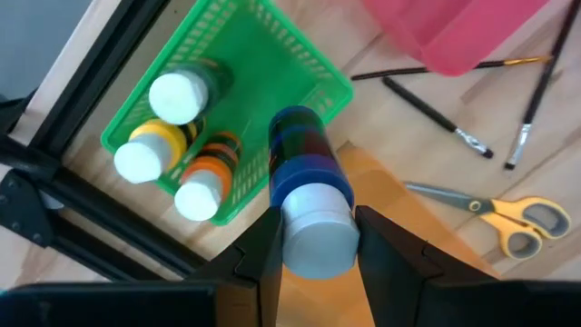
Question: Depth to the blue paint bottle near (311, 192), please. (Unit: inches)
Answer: About 4.0 inches.

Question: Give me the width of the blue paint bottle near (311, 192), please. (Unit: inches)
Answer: About 1.2 inches.

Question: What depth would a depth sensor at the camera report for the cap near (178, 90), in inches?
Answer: About 6.1 inches.

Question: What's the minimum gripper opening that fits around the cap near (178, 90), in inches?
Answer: About 1.3 inches.

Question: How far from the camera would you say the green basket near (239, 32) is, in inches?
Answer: About 9.1 inches.

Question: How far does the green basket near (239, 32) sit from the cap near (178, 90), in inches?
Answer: About 4.1 inches.

